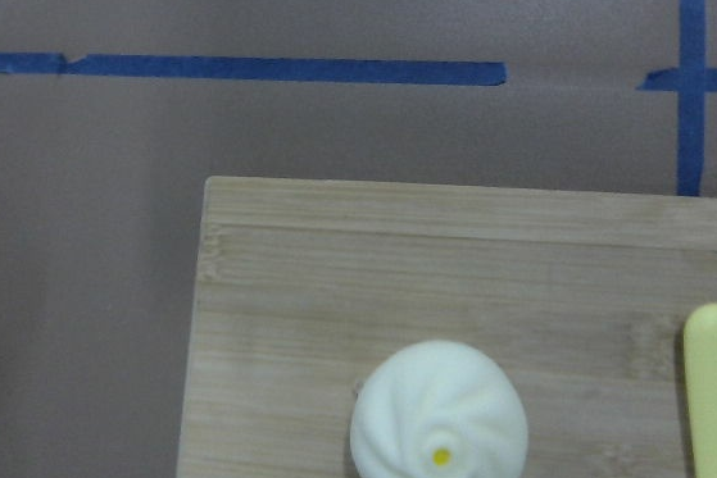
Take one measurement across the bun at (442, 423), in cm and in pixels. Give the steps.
Real size ~ 5.8 cm
Endpoints: (350, 423), (527, 423)
Size in the image = 527 - 350 = 177 px
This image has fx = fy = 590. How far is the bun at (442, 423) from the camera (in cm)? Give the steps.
Depth = focal length * real size / size in the image = 590 * 5.8 / 177 = 19.3 cm
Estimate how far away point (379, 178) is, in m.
0.244
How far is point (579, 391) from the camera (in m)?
0.210
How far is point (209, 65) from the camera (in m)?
0.258
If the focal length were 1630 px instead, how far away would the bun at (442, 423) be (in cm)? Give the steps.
Depth = focal length * real size / size in the image = 1630 * 5.8 / 177 = 53.4 cm
